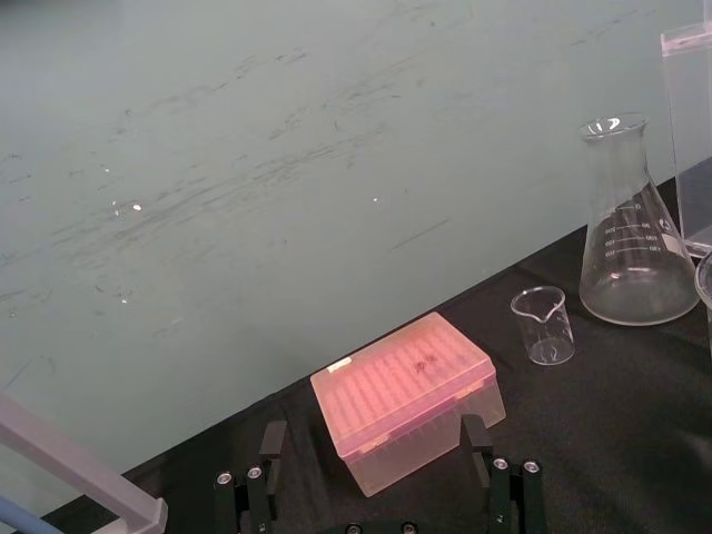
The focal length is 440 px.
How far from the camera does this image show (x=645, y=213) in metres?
0.302

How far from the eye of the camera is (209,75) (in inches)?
21.50

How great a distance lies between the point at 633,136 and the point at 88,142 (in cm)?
56.6

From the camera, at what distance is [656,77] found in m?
0.746

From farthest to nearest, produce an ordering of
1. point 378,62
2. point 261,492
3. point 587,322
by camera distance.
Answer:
point 378,62 > point 587,322 > point 261,492

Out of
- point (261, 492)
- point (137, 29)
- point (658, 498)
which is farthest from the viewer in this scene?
point (137, 29)

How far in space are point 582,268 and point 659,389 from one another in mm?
123

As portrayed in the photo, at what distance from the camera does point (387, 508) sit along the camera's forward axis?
0.270 m

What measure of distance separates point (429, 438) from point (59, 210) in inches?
20.42

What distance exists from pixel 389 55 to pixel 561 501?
564 millimetres

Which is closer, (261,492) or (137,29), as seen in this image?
(261,492)

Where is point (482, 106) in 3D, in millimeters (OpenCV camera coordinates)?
(185, -244, 666)

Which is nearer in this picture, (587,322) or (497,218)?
(587,322)

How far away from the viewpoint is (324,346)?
0.699 meters

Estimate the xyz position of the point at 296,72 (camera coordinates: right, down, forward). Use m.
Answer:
(-0.083, -0.255, 0.576)

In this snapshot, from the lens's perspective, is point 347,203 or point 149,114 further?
point 347,203

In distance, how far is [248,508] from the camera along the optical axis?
0.462 ft

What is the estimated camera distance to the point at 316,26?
568 millimetres

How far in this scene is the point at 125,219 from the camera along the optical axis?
1.843 feet

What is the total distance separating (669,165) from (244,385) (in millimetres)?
840

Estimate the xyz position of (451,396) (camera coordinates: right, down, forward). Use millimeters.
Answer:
(57, 81, 276)

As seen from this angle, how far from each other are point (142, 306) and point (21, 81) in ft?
0.972

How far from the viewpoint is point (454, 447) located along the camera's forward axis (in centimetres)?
29.2
